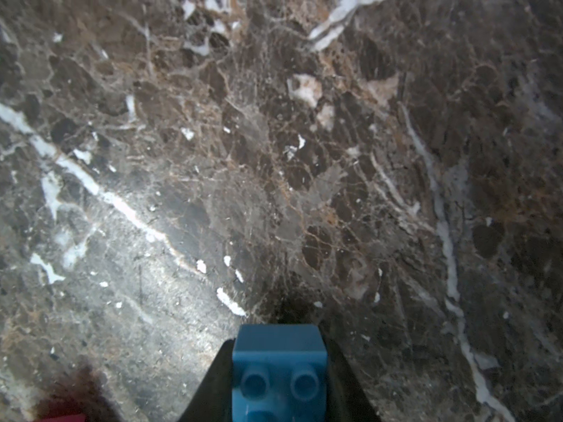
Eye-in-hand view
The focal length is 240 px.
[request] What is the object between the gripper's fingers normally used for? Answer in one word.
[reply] Building
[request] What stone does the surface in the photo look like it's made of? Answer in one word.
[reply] Marble
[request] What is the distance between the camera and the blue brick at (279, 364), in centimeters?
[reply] 8
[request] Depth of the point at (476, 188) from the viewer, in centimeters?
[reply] 12
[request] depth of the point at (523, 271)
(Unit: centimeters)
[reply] 12
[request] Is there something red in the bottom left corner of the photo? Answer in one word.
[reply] Yes
